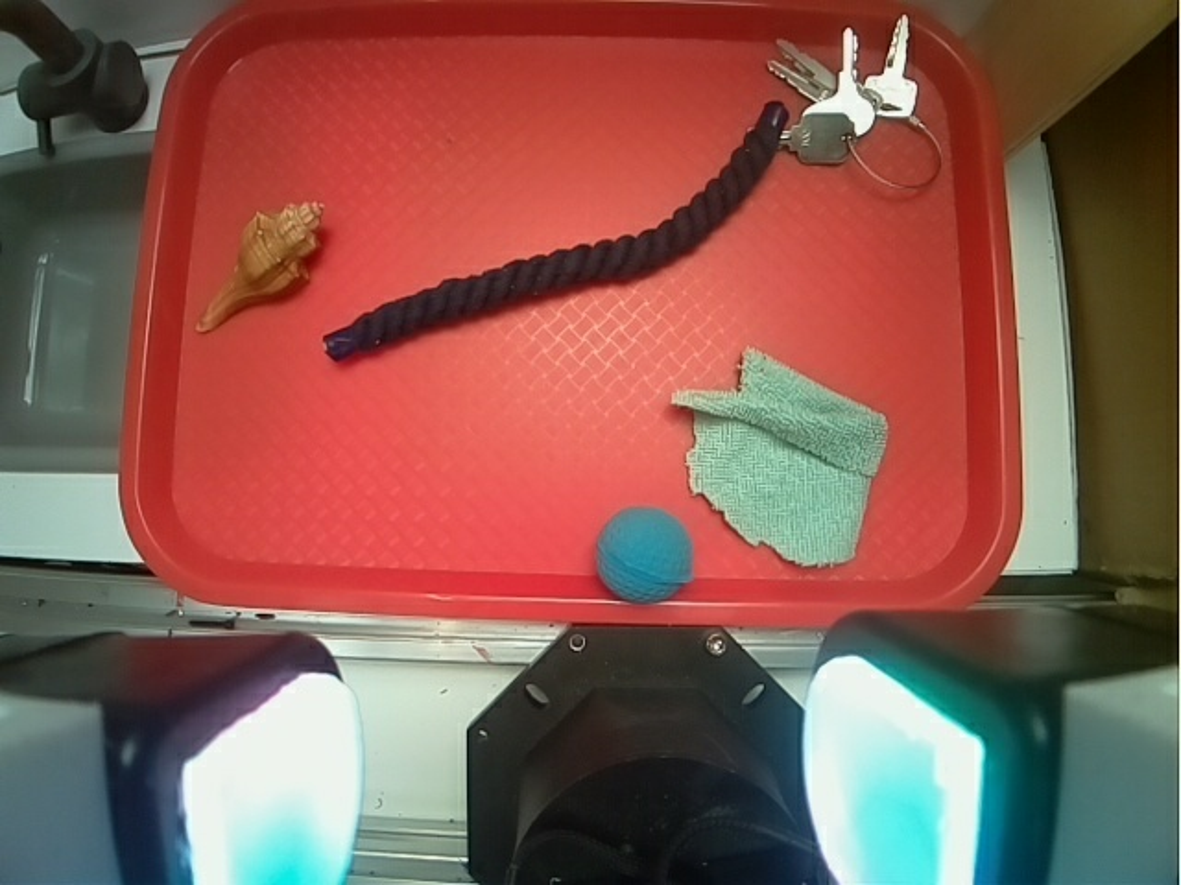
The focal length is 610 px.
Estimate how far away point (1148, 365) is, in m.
0.247
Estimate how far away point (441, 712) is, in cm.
28.1
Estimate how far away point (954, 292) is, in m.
0.285
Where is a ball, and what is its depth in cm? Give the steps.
Location: (644, 555)
Endpoints: (596, 555), (692, 555)
Apparent size = 692 − 596 = 96 px
Real size ≈ 4.0 cm
Distance = focal length × real size / apparent size = 610 × 4.0 / 96 = 25.4 cm
